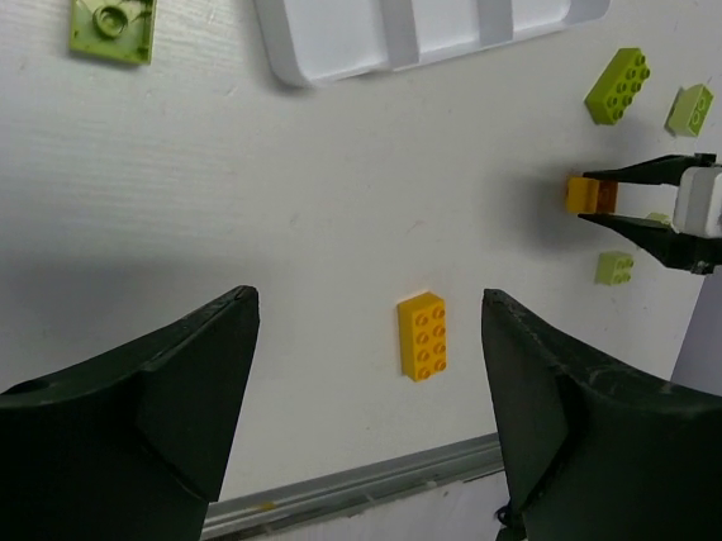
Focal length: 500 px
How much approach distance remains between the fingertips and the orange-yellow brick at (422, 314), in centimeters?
It's 11.4 cm.

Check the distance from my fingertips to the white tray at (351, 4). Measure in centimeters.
Looks like 21.4 cm.

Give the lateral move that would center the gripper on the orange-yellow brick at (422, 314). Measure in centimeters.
Around 3.2 cm to the right.

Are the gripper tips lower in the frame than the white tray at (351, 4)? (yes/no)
Yes.

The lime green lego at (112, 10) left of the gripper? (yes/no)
yes

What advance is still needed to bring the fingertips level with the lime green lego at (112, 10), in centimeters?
13.3 cm or so.

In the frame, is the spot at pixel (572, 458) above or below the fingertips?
The spot at pixel (572, 458) appears below the fingertips in the frame.

